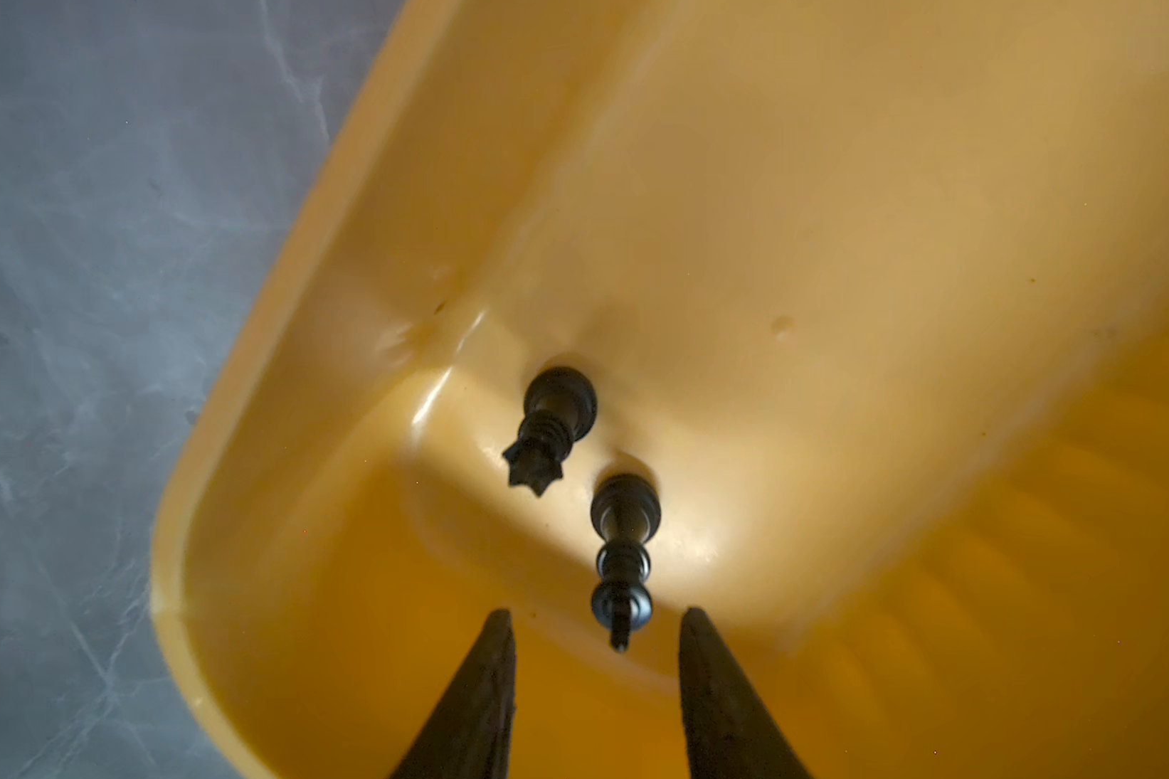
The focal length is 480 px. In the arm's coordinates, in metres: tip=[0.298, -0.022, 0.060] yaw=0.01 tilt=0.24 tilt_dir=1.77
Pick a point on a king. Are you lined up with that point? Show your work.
King: at (623, 537)
Where the gripper would land: (596, 606)
Gap right in the image ~ 0.006 m
Gap up in the image ~ 0.006 m
Image right, in the arm's axes = (cos(yaw), sin(yaw)) = (cos(0.01), sin(0.01)) = (1.000, 0.010)
Image up, in the arm's axes = (-sin(yaw), cos(yaw)) = (-0.010, 1.000)
Move = gap right * image right + gap up * image up = 0.006 * (1.000, 0.010) + 0.006 * (-0.010, 1.000) = (0.006, 0.006) m
Goal = tip + move = (0.298, -0.022) + (0.006, 0.006) = (0.304, -0.016) m
Distance to move = sqrt(0.006**2 + 0.006**2) = 0.008 m
Lined up (within 0.02 m)? 0.008 < 0.02, so yes
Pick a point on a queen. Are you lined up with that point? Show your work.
Queen: at (550, 427)
Where the gripper would land: (596, 606)
Gap right in the image ~ -0.011 m
Gap up in the image ~ 0.034 m
Image right, in the arm's axes = (cos(yaw), sin(yaw)) = (cos(0.01), sin(0.01)) = (1.000, 0.010)
Image up, in the arm's axes = (-sin(yaw), cos(yaw)) = (-0.010, 1.000)
Move = gap right * image right + gap up * image up = -0.011 * (1.000, 0.010) + 0.034 * (-0.010, 1.000) = (-0.011, 0.034) m
Goal = tip + move = (0.298, -0.022) + (-0.011, 0.034) = (0.287, 0.012) m
Distance to move = sqrt((-0.011)**2 + 0.034**2) = 0.036 m
Lined up (within 0.02 m)? 0.036 >= 0.02, so no
